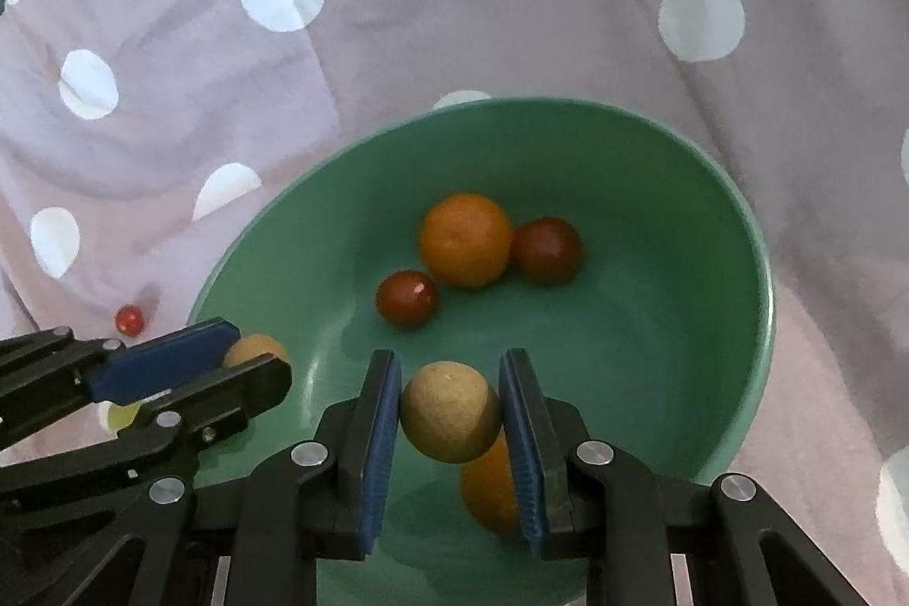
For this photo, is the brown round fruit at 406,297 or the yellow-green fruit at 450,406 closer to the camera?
yellow-green fruit
